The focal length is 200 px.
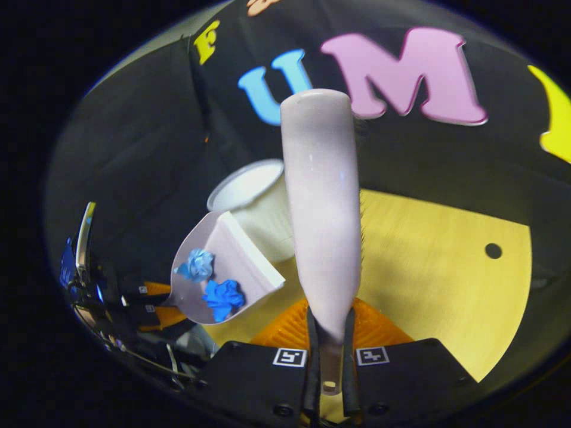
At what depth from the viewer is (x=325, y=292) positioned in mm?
92

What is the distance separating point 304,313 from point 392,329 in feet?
0.173

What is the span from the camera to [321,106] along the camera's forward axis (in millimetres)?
73

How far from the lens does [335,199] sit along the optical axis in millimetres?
81

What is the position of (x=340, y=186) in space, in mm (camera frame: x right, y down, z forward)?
(23, -14, 80)

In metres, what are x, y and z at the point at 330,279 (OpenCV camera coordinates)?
(0.022, 0.036, 0.089)

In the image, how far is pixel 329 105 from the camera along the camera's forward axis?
73mm

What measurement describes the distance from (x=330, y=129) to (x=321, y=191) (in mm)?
31

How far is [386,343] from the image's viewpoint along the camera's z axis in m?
0.063

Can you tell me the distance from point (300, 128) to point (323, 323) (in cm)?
11.8

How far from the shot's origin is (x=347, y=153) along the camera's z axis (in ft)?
0.258

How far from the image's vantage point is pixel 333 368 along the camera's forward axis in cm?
9.3

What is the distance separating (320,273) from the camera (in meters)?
0.090

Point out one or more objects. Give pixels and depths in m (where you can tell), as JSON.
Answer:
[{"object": "lilac broom", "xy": [319, 207], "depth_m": 0.082}, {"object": "dustpan", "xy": [239, 274]}]

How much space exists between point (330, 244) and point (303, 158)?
0.146ft
